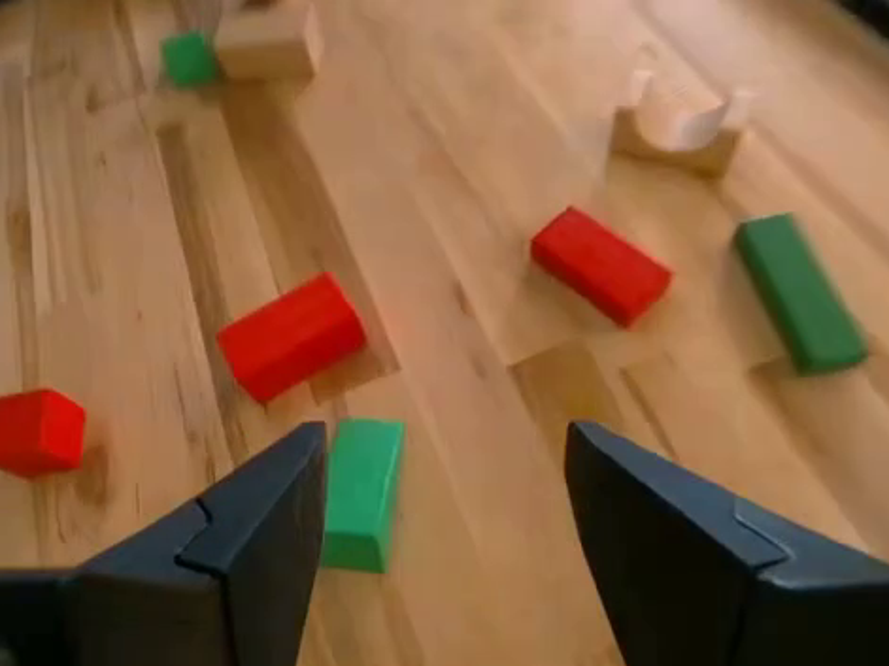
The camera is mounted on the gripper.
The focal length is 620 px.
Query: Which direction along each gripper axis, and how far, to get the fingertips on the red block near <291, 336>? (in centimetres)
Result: Left: 5.8 centimeters, then down: 3.9 centimeters, then forward: 16.2 centimeters
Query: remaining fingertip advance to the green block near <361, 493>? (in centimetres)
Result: Roughly 11.4 centimeters
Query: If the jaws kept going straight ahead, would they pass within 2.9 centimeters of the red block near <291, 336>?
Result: No
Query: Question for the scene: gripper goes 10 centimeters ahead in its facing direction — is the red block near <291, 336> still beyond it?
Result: Yes
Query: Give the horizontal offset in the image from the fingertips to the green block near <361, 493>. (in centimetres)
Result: Left: 2.5 centimeters
